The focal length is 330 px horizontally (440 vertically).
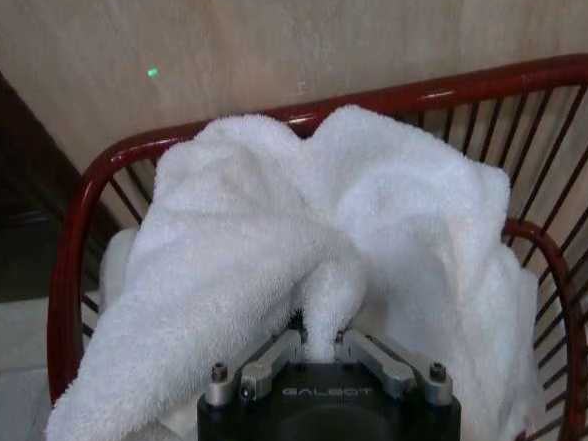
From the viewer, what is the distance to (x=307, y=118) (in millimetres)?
235

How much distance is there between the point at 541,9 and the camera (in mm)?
210

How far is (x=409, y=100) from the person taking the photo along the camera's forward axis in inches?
8.84

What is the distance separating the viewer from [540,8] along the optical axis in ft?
0.69

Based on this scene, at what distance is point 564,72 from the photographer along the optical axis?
216 millimetres

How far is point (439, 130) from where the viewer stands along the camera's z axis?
0.25 metres

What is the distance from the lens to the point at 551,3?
208 mm
